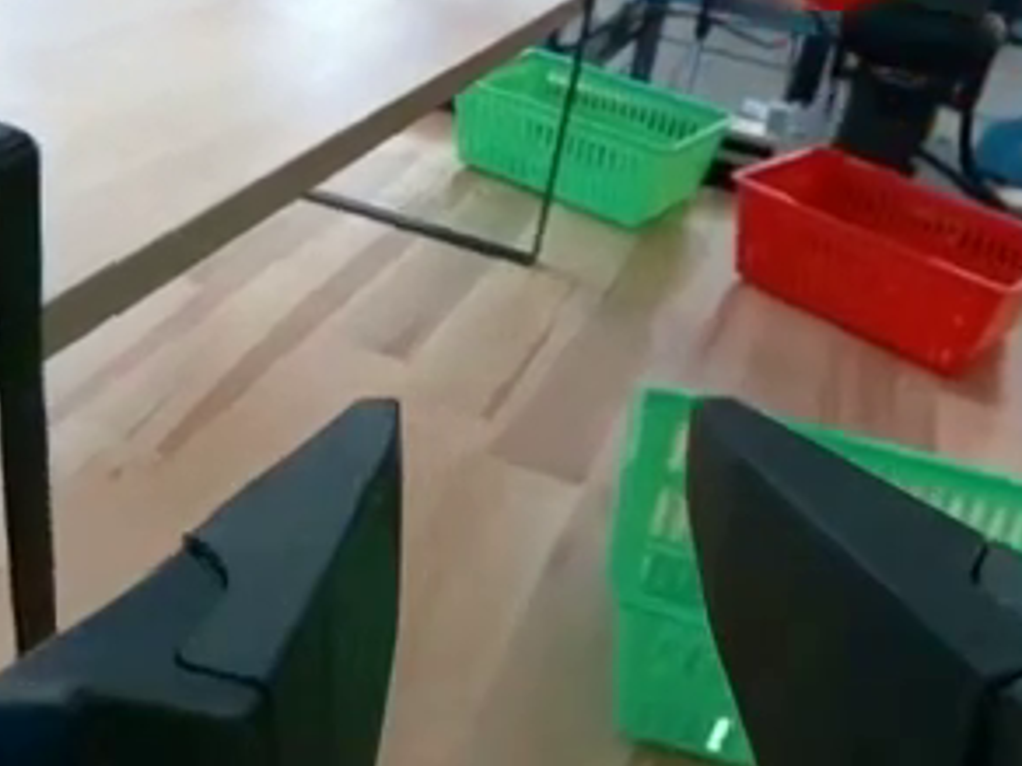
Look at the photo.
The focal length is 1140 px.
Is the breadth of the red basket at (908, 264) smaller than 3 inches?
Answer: No.
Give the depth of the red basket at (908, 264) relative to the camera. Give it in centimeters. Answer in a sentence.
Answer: The estimated depth of the red basket at (908, 264) from the camera is 54.8 centimeters.
